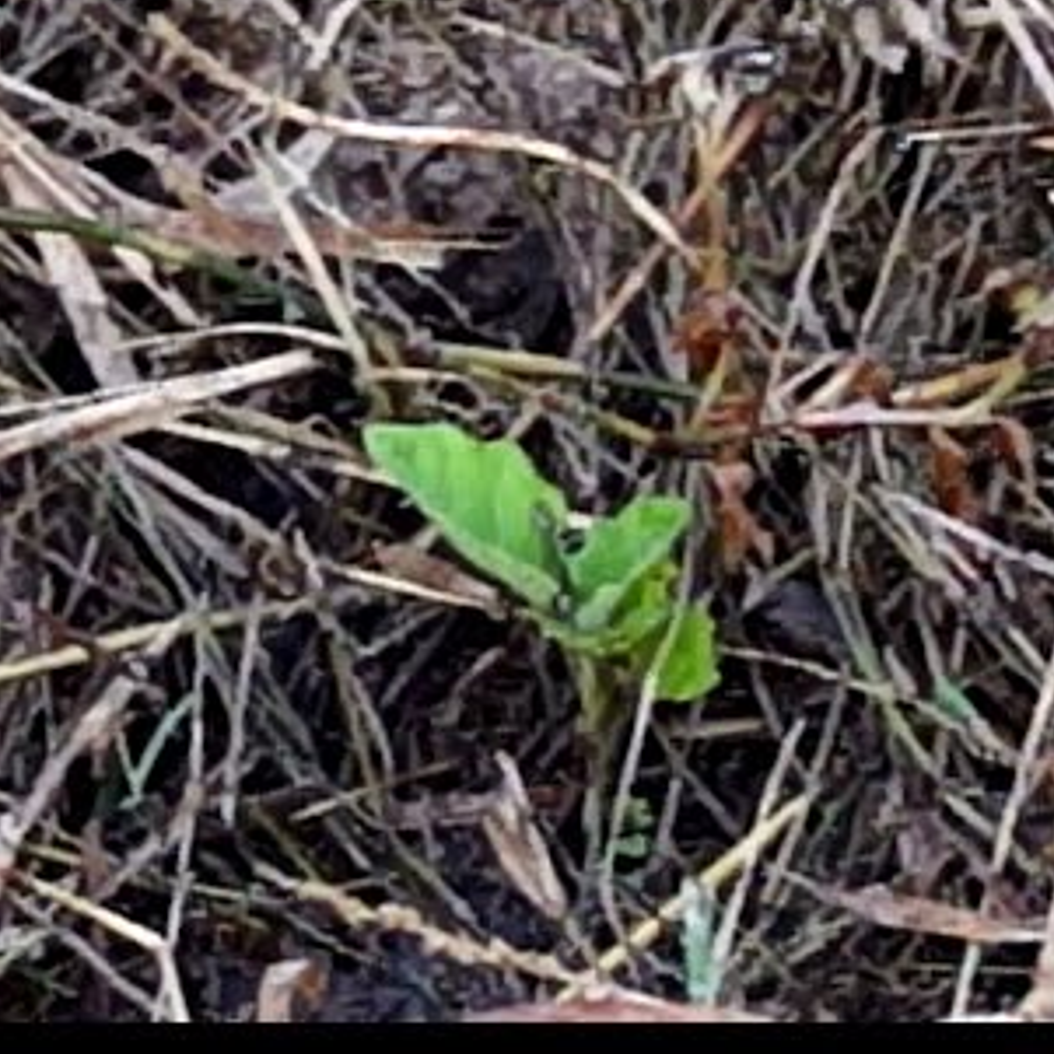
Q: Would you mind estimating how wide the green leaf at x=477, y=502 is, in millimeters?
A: 20 millimeters
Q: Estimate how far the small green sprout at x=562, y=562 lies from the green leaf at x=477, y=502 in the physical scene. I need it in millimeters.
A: 18 millimeters
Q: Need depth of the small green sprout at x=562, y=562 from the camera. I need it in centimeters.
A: 84.0 centimeters
